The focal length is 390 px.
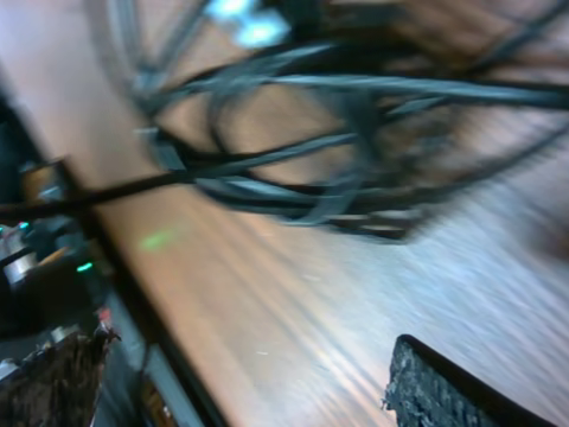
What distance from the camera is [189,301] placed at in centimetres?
28.6

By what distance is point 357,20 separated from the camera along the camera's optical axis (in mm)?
118

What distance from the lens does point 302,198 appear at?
0.507 ft

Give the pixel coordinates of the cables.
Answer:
[325, 154]

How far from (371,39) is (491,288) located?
81 mm

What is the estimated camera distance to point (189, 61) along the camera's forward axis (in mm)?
188

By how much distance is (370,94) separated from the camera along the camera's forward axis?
121mm

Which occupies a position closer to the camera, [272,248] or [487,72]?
[487,72]

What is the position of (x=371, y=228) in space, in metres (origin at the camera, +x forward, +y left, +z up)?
(0.140, -0.031, -0.005)

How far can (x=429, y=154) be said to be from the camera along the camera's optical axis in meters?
0.117

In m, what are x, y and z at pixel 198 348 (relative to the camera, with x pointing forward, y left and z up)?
(0.302, 0.069, -0.107)

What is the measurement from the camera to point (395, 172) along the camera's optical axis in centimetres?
12.5

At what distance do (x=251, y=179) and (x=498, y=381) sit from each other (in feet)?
0.392

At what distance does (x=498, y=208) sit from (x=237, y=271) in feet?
0.471

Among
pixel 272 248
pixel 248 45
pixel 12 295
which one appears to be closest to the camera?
pixel 248 45

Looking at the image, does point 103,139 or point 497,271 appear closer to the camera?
point 497,271

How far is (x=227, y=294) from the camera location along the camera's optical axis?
0.778ft

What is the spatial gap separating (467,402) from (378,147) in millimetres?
79
